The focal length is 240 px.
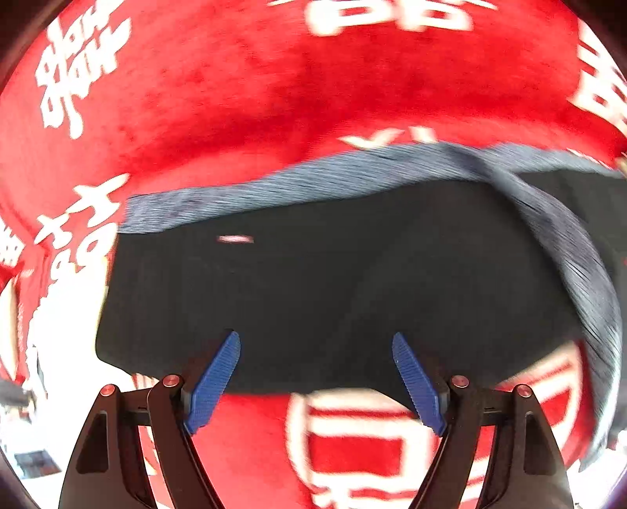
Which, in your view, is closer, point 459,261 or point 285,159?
point 459,261

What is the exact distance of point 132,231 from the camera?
0.721 feet

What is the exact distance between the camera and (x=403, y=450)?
0.416 feet

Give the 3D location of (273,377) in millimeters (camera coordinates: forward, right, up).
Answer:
(162, -31, -81)

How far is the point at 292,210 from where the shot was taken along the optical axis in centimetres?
20.8

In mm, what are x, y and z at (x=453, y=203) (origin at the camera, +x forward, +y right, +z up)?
(167, 111, 52)

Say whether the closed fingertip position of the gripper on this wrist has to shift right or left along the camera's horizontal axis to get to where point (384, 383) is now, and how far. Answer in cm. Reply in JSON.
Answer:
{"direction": "right", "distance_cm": 4.6}

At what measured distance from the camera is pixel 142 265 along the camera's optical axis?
0.207 meters

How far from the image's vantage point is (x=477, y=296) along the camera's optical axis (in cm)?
14.6

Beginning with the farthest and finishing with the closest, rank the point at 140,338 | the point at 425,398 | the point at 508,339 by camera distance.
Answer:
the point at 140,338
the point at 508,339
the point at 425,398

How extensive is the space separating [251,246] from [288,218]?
40 mm

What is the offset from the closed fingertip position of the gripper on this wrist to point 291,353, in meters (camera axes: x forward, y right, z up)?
(0.036, -0.018, -0.028)

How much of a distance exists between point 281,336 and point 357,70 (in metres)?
0.248

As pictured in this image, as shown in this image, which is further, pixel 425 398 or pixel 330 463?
pixel 330 463

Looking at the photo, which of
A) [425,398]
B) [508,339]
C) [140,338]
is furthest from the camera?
[140,338]

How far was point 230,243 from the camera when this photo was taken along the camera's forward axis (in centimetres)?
20.7

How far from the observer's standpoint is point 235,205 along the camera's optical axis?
0.217 meters

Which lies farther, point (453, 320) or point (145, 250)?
point (145, 250)

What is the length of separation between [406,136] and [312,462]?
31.1cm

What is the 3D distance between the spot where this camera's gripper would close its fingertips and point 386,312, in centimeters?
5.7

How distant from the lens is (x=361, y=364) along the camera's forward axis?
0.502ft

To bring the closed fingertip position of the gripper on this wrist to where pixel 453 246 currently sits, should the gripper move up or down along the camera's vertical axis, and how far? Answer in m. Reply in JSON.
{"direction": "up", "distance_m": 0.051}

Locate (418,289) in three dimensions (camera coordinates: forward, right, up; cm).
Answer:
(15.8, 7.2, -1.6)

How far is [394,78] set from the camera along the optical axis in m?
0.178

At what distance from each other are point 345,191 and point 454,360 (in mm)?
161

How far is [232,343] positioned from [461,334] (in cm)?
14.6

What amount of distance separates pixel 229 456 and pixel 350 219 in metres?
0.227
